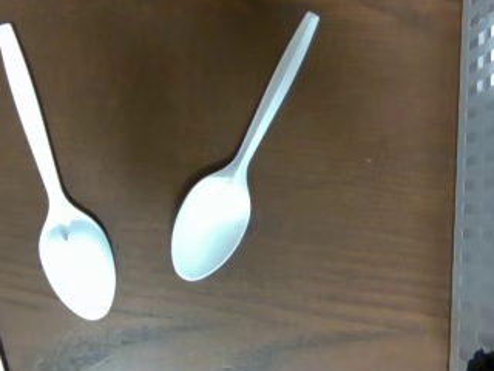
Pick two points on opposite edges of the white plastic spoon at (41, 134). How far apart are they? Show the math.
Actual span ~ 17.0 cm
Opposite edges: (10, 25), (94, 319)
Span in the image = sqrt((94 - 10)**2 + (319 - 25)**2) = 306 px
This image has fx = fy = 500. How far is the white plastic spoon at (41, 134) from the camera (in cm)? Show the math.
Distance = focal length * actual span / span in the image = 500 * 17.0 / 306 = 27.8 cm
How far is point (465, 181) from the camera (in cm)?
28.9
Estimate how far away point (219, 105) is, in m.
0.287
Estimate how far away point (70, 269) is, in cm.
27.6
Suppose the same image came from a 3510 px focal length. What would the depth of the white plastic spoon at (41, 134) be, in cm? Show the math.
Distance = focal length * actual span / span in the image = 3510 * 17.0 / 306 = 195.0 cm
